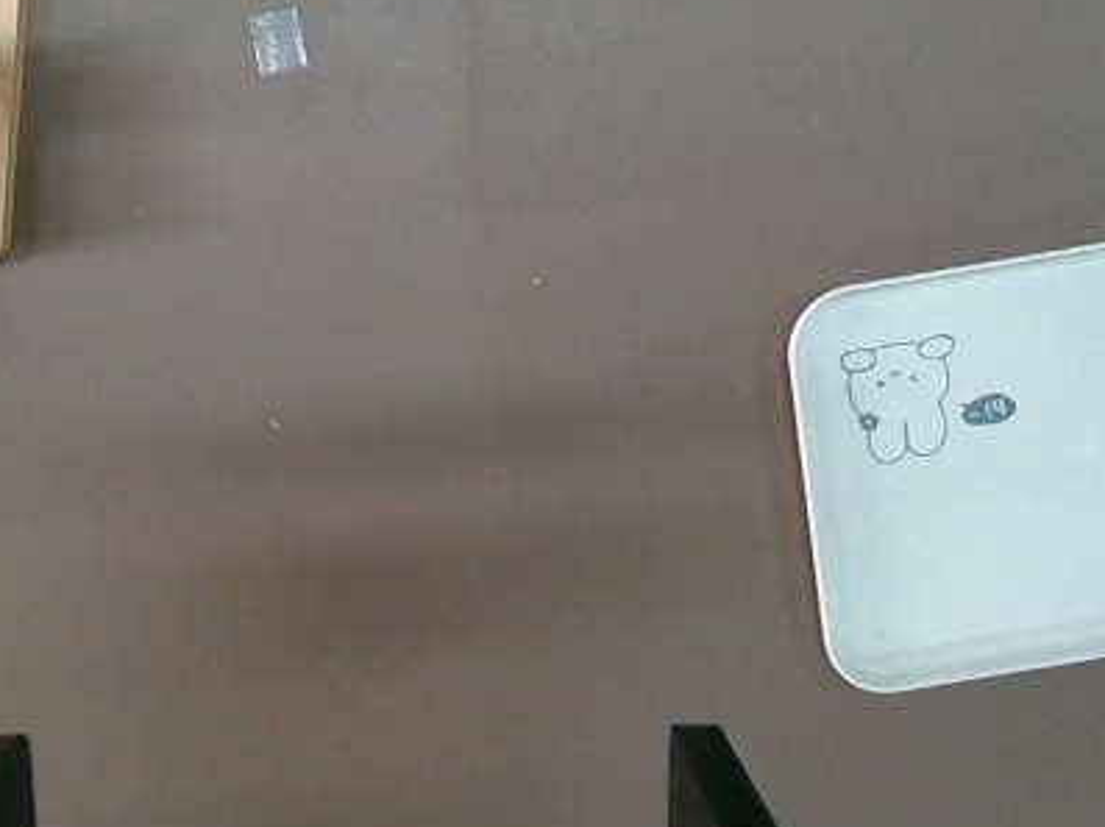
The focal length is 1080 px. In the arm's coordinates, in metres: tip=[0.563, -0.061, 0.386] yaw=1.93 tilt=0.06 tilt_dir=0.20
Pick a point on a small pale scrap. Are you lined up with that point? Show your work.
Small pale scrap: at (279, 34)
Spot straight below the gripper: (414, 352)
Error right in the image ≈ -0.063 m
Error up in the image ≈ 0.160 m
Image right, in the arm's axes = (cos(yaw), sin(yaw)) = (cos(1.93), sin(1.93)) = (-0.352, 0.936)
Image up, in the arm's axes = (-sin(yaw), cos(yaw)) = (-0.936, -0.352)
Move = error right × image right + error up × image up = -0.063 × (-0.352, 0.936) + 0.160 × (-0.936, -0.352) = (-0.128, -0.115) m
Target = tip + move = (0.563, -0.061) + (-0.128, -0.115) = (0.435, -0.176) m
Distance to move = √((-0.128)² + (-0.115)²) = 0.172 m
Lined up (within 0.02 m)? 0.172 ≥ 0.02, so no
